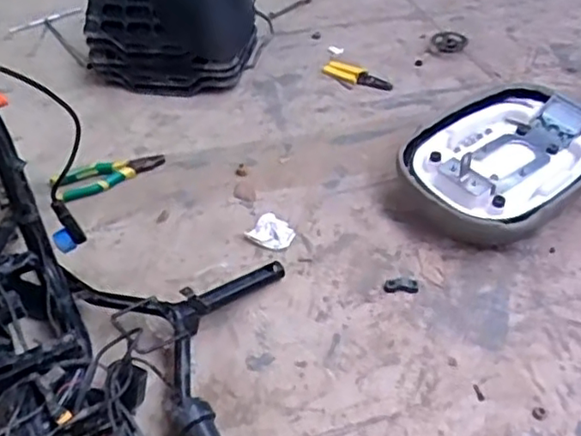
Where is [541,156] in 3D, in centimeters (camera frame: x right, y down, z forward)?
(45.1, -11.0, 115.7)

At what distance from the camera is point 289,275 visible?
1.018 m

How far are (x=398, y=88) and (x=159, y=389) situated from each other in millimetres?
871

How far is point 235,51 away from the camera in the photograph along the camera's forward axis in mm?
1345

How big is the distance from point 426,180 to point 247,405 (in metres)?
0.488

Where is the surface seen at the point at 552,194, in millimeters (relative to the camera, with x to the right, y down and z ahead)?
(423, -38, 1039)

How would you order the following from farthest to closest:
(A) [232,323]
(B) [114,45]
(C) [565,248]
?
(B) [114,45]
(C) [565,248]
(A) [232,323]

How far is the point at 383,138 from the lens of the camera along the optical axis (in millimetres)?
1287

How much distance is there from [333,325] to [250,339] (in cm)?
12.2

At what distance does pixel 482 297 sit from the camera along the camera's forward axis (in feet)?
3.273

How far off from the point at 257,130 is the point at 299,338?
509mm

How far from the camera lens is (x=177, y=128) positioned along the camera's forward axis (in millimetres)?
1299

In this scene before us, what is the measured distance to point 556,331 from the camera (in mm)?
940

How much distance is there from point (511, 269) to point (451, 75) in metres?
0.632

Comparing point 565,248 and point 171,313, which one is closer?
point 171,313

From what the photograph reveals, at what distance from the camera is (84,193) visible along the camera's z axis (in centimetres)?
116.2

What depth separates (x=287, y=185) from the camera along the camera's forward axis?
1169 millimetres

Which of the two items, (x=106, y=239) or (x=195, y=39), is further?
(x=195, y=39)

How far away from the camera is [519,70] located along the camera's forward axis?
158.1 cm

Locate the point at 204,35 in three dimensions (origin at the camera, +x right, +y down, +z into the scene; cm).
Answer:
(-17.3, -36.8, 133.0)

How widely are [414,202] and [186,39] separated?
0.639 m

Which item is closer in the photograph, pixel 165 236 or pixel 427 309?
pixel 427 309

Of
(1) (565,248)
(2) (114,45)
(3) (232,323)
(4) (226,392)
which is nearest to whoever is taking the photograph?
(4) (226,392)
